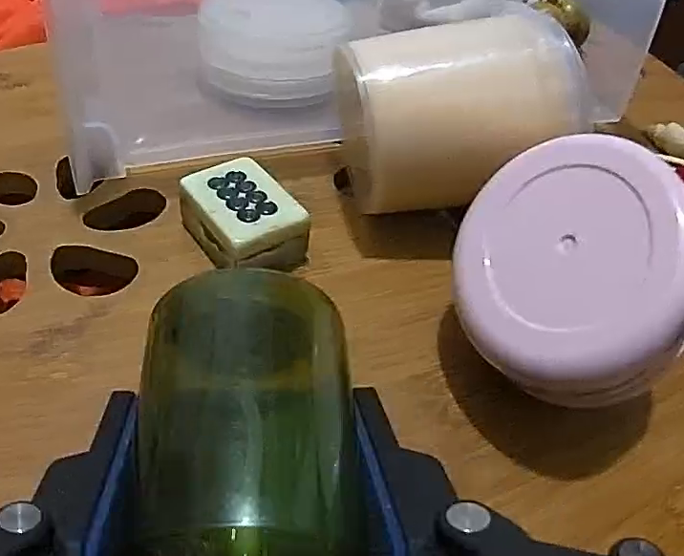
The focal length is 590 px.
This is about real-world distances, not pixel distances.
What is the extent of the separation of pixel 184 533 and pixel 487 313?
0.078m

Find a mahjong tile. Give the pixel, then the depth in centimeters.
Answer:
[245, 212], 15.7 centimeters

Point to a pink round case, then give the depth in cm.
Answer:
(581,261), 11.9 cm

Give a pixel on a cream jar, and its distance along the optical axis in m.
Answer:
(458, 108), 0.151 m

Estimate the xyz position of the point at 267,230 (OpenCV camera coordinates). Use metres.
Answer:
(-0.019, -0.013, 0.154)

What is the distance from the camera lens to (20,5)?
310 mm

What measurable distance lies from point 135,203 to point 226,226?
5.1 centimetres

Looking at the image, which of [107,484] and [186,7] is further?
[186,7]

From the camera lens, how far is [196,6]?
0.500 ft

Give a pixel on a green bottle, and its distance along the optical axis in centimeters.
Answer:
(247,416), 9.2 centimeters

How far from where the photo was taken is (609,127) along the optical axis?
266 millimetres

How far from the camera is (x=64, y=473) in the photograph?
0.272ft

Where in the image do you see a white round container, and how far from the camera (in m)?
(270, 42), 0.172 m

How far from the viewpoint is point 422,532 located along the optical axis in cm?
8.0

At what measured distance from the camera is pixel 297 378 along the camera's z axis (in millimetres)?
100

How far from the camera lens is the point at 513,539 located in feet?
0.250

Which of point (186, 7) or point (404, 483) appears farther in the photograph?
point (186, 7)

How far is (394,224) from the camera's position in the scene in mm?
187

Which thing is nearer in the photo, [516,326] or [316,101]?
[516,326]

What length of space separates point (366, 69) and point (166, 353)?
0.312 feet

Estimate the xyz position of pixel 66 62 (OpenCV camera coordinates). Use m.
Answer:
(-0.078, -0.062, 0.147)

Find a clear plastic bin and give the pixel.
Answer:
(342, 22)
